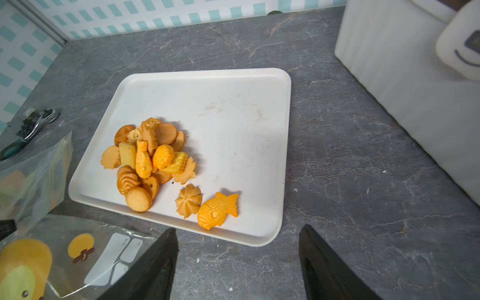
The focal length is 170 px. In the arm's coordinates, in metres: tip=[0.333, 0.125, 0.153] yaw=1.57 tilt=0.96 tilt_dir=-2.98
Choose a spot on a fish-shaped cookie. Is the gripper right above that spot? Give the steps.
Fish-shaped cookie: pixel (220, 205)
Where the gripper would land: (260, 239)
Error right in the picture ≈ -0.051 m
Error up in the picture ≈ 0.039 m
Picture right, in the arm's axes = (cos(yaw), sin(yaw)) = (cos(1.57), sin(1.57)) = (0.001, 1.000)
Picture up, in the arm's axes = (-sin(yaw), cos(yaw)) = (-1.000, 0.001)
Move = error right × picture right + error up × picture up = -0.051 × (0.001, 1.000) + 0.039 × (-1.000, 0.001) = (-0.039, -0.051) m
Target = tip + move = (0.333, 0.125) + (-0.039, -0.051) = (0.294, 0.074) m
Distance to move = √((-0.039)² + (-0.051)²) = 0.064 m
Lined up (within 0.02 m)? 0.064 ≥ 0.02, so no
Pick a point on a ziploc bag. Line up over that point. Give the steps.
Ziploc bag: pixel (72, 256)
Where the gripper would land: (260, 239)
Error right in the picture ≈ -0.304 m
Error up in the picture ≈ -0.027 m
Picture right, in the arm's axes = (cos(yaw), sin(yaw)) = (cos(1.57), sin(1.57)) = (0.001, 1.000)
Picture up, in the arm's axes = (-sin(yaw), cos(yaw)) = (-1.000, 0.001)
Move = error right × picture right + error up × picture up = -0.304 × (0.001, 1.000) + (-0.027) × (-1.000, 0.001) = (0.027, -0.304) m
Target = tip + move = (0.333, 0.125) + (0.027, -0.304) = (0.360, -0.179) m
Distance to move = √(0.027² + (-0.304)²) = 0.305 m
Lined up before the move (within 0.02 m)? 0.305 ≥ 0.02, so no
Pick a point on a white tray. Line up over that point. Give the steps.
White tray: pixel (229, 107)
Where the gripper would land: (260, 239)
Error right in the picture ≈ -0.045 m
Error up in the picture ≈ 0.202 m
Picture right, in the arm's axes = (cos(yaw), sin(yaw)) = (cos(1.57), sin(1.57)) = (0.001, 1.000)
Picture up, in the arm's axes = (-sin(yaw), cos(yaw)) = (-1.000, 0.001)
Move = error right × picture right + error up × picture up = -0.045 × (0.001, 1.000) + 0.202 × (-1.000, 0.001) = (-0.202, -0.045) m
Target = tip + move = (0.333, 0.125) + (-0.202, -0.045) = (0.131, 0.080) m
Distance to move = √((-0.202)² + (-0.045)²) = 0.207 m
Lined up before the move (within 0.02 m)? 0.207 ≥ 0.02, so no
